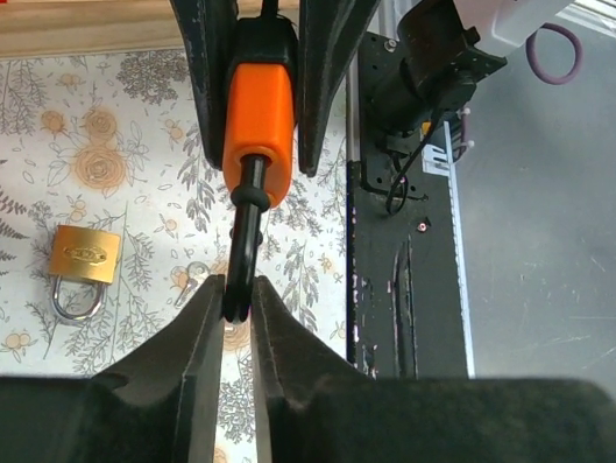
**Question:** Depth to the spot at pixel (156,234), please. Answer in cm. Return JSON.
**Answer:** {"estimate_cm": 40.8}

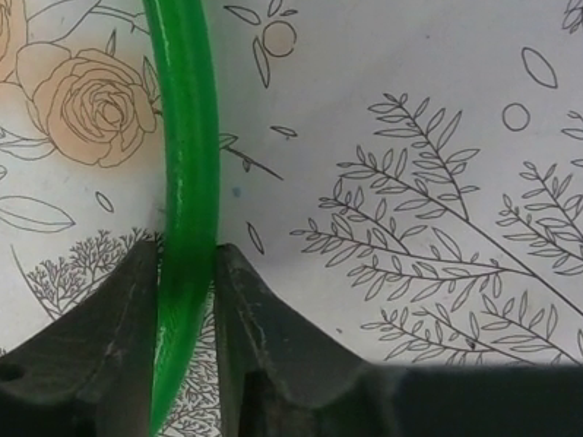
**Question:** Depth to the spot at pixel (395,345), please. Answer in cm. Return JSON.
**Answer:** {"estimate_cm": 16.5}

